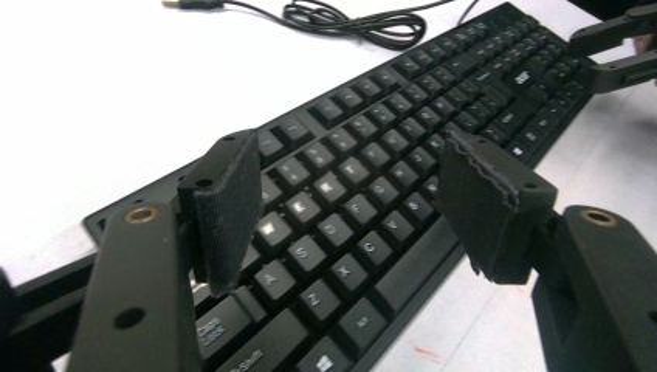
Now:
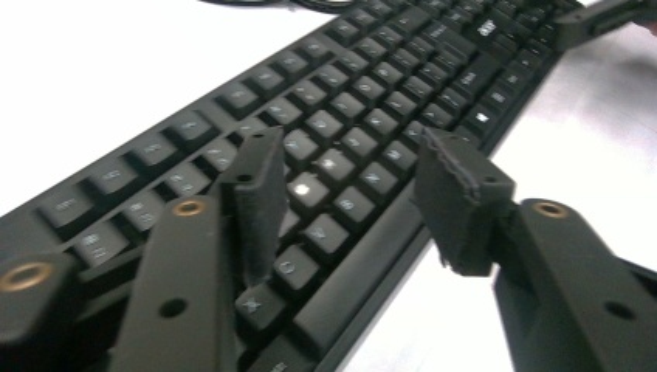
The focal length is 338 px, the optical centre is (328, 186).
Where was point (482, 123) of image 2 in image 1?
[518, 155]
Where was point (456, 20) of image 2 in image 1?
[497, 69]
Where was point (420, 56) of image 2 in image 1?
[469, 95]
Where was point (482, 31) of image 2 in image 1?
[518, 80]
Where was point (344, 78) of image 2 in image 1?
[409, 106]
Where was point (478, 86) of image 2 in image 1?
[514, 125]
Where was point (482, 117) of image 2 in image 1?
[518, 150]
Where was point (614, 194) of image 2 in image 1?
hidden
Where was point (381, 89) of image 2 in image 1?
[438, 118]
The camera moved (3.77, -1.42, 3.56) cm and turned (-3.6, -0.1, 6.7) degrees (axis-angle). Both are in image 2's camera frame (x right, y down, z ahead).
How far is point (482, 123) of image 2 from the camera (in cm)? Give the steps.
Match in image 1: (518, 155)
Lens distortion: small
Corrected for the turn = (518, 155) rotated by (3.6, 0.1, -6.7) degrees = (514, 111)
Shift in x = 514 − 482 = 32 px
Pixels from centre = 514 − 328 = 186 px
Depth = (focal length × move right − pixels from centre × move ahead) / shift = (338 × 3.77 − 186 × 3.56) / 32 = (1274.26 − 662.16) / 32 = 612.1 / 32 = 19.1 cm
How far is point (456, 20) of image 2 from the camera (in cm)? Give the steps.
Match in image 1: (497, 69)
Lens distortion: small
Corrected for the turn = (497, 69) rotated by (3.6, 0.1, -6.7) degrees = (486, 25)
Shift in x = 486 − 456 = 30 px
Pixels from centre = 486 − 328 = 158 px
Depth = (focal length × move right − pixels from centre × move ahead) / shift = (338 × 3.77 − 158 × 3.56) / 30 = (1274.26 − 562.48) / 30 = 711.78 / 30 = 23.7 cm
